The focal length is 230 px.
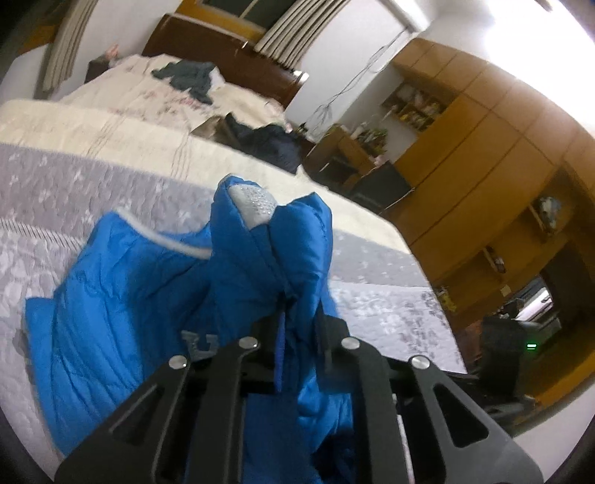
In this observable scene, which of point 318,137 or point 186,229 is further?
point 318,137

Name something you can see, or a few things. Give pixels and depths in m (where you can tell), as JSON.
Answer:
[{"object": "grey quilted bedspread", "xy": [56, 194]}, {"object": "small blue padded jacket", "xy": [123, 309], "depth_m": 0.149}]

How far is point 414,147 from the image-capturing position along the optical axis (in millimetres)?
1745

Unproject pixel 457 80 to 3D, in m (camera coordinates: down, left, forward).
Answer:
(-1.559, -1.505, 1.352)

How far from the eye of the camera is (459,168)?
1.39 meters

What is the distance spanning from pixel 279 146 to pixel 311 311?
0.62 meters

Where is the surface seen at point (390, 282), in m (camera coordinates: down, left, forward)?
(0.096, -0.228, 0.538)

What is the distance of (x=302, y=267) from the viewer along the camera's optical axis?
0.11 metres

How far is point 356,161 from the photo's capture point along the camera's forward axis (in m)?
2.27

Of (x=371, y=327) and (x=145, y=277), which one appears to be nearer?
(x=145, y=277)

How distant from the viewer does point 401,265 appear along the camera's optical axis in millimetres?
659

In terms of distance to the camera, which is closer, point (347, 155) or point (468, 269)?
point (468, 269)

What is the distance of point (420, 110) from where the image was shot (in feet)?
6.90

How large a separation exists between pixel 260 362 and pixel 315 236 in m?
0.07

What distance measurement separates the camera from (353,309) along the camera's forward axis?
1.248ft

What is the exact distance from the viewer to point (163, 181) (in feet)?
0.96

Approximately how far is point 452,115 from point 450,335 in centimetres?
184.0
